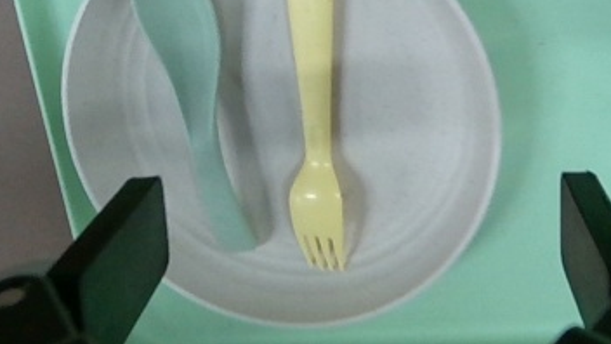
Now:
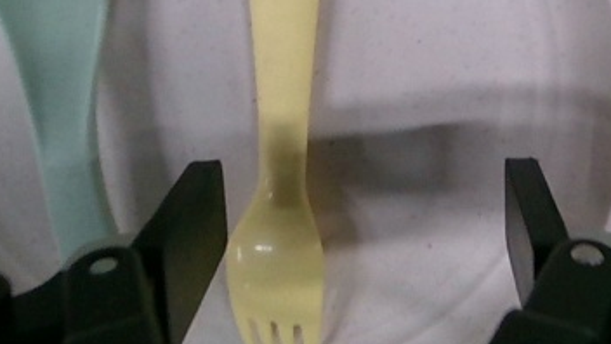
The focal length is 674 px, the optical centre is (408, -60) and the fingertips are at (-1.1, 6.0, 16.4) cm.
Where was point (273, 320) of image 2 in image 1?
[316, 236]
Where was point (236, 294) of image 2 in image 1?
[296, 223]
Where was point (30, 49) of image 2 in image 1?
[182, 87]
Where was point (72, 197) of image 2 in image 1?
[206, 164]
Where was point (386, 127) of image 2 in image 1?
[375, 124]
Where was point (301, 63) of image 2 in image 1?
[323, 92]
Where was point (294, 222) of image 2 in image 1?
[325, 180]
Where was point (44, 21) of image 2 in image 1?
[188, 72]
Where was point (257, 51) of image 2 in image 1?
[300, 85]
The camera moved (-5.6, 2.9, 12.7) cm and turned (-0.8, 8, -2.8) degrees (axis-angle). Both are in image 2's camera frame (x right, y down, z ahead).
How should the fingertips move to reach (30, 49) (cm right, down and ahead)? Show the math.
In image 1: (182, 87)
Lens distortion: small, but the parallax is too slight for a reliable depth
Depth by eye ≈ 15.6 cm
Right of the camera ≈ -8.9 cm
Down from the camera ≈ 2.6 cm
From the fingertips = (right, down, depth) − fingertips = (-8.9, 2.6, 15.6) − (-1.1, 6.0, 16.4) = (-7.8, -3.4, -0.8) cm
Between the fingers? no
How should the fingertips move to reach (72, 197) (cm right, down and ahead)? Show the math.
In image 1: (206, 164)
Lens distortion: too large to triangulate
Depth by eye ≈ 15.9 cm
Right of the camera = (x − centre x) × depth ÷ focal length = (72 − 408) × 15.9 ÷ 674 = -7.9 cm
Down from the camera = (y − centre y) × depth ÷ focal length = (197 − (-60)) × 15.9 ÷ 674 = 6.1 cm
From the fingertips = (right, down, depth) − fingertips = (-7.9, 6.1, 15.9) − (-1.1, 6.0, 16.4) = (-6.8, 0.1, -0.5) cm
Between the fingers? no
